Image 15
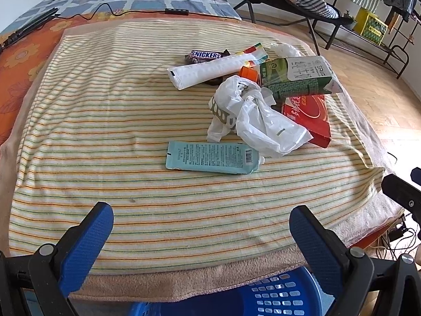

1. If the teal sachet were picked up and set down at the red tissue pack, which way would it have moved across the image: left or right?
right
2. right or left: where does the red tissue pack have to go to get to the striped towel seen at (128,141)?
left
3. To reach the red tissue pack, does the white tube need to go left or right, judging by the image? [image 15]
right
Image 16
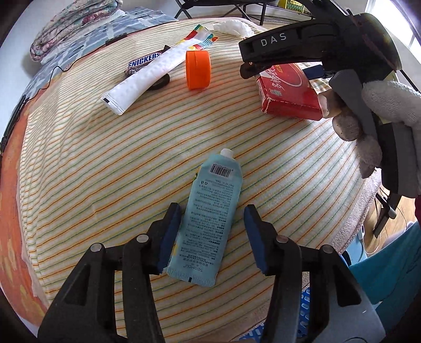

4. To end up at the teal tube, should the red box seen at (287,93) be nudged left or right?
left
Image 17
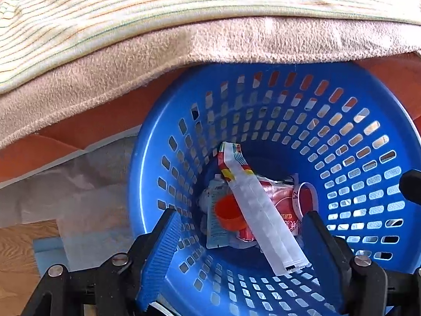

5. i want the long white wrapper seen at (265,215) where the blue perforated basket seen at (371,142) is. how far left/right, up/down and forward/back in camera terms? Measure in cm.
right by 11.5 cm, up by 7.9 cm and back by 2.4 cm
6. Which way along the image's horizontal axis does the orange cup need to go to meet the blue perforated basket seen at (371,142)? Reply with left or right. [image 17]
right
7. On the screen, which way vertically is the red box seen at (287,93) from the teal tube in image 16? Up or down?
up
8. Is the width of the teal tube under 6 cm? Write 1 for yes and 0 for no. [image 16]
1
